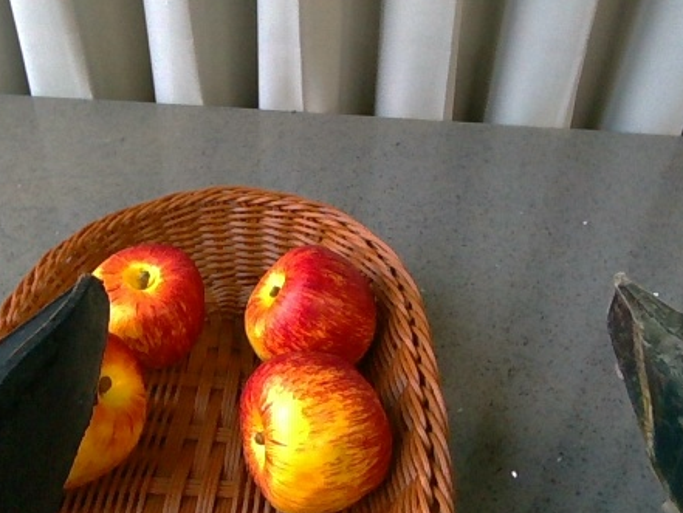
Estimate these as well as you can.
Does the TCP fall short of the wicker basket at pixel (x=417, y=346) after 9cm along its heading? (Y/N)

Y

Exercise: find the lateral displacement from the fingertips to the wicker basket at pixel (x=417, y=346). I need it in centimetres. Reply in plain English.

Something like 5.4cm to the right.

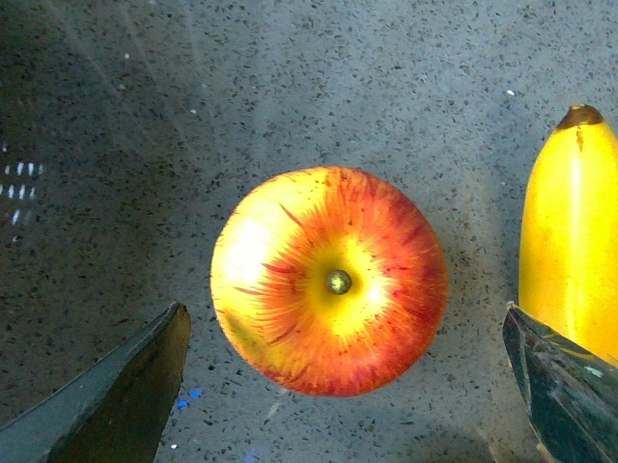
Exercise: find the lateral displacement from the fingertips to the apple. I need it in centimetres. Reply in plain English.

Something like 0.3cm to the left.

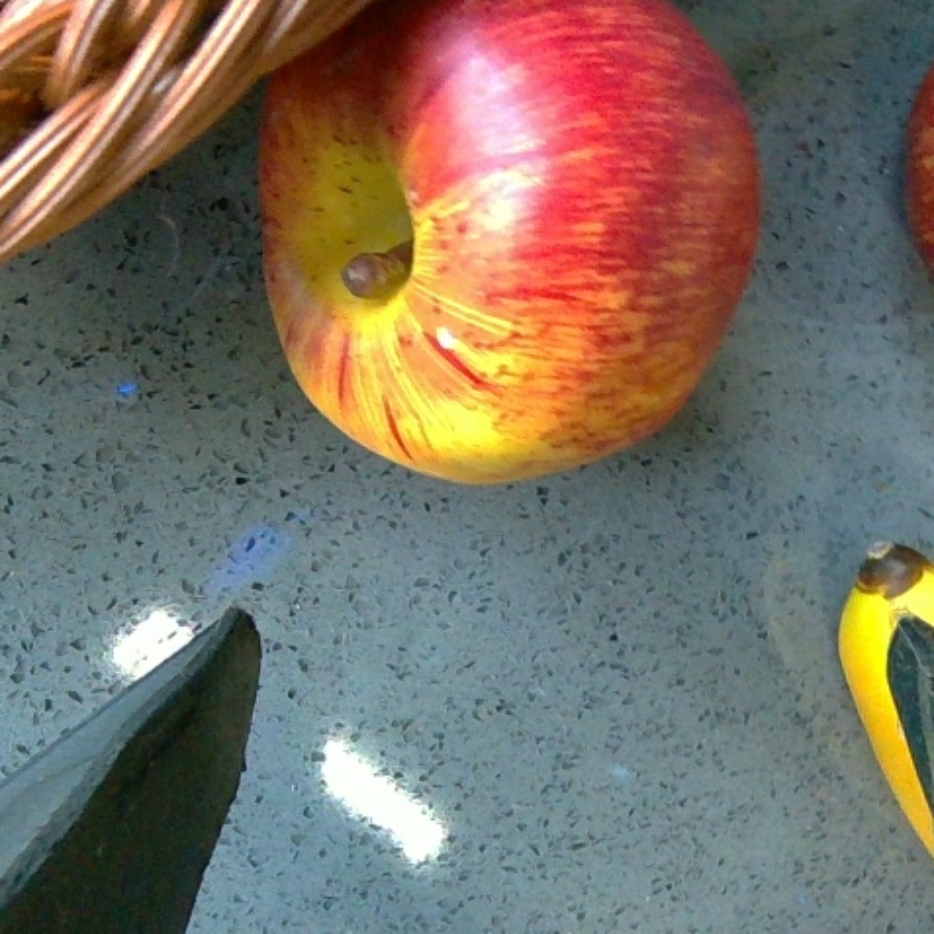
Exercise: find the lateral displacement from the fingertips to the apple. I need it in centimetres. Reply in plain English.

Something like 0.8cm to the left.

